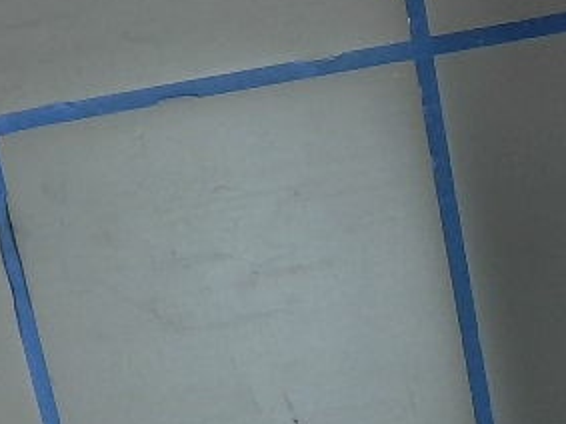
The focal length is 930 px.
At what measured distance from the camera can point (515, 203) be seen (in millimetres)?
483

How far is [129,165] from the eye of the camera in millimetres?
505

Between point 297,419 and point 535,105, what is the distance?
0.22 meters

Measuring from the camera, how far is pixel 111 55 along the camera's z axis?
19.43 inches

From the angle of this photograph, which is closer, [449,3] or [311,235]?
[449,3]

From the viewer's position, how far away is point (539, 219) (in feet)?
1.59

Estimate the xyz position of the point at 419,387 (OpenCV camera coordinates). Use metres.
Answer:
(0.075, 0.096, 0.511)

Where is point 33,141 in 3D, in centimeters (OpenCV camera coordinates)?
(-13.4, -3.9, 50.9)

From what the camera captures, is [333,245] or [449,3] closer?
[449,3]

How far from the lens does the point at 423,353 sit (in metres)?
0.51

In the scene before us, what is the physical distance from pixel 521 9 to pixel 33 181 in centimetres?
27.6

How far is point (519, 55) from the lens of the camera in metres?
0.47

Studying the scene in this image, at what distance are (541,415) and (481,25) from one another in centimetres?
21.5

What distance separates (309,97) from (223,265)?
0.340ft

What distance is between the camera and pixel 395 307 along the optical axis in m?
0.50

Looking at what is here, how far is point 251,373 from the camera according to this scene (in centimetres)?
52.2

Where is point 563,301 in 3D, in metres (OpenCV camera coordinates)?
(0.150, 0.048, 0.491)

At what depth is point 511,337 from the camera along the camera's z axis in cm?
49.9

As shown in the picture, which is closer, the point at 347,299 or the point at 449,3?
the point at 449,3

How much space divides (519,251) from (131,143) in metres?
0.22

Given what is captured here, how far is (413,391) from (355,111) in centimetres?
15.8
